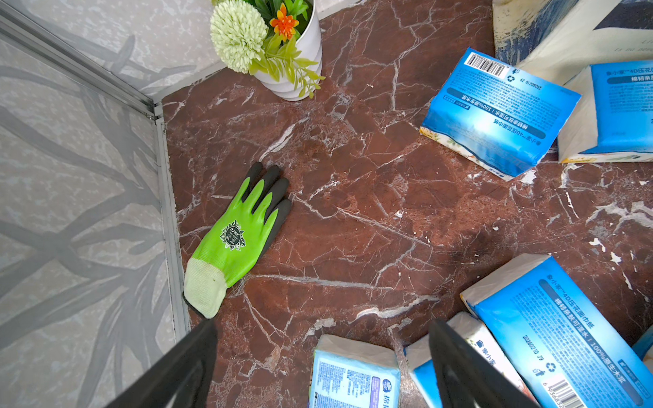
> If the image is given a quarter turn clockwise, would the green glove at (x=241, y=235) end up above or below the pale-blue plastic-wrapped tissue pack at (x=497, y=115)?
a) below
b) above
b) above
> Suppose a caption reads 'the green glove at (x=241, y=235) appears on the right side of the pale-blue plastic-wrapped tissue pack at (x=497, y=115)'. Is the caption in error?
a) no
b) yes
b) yes
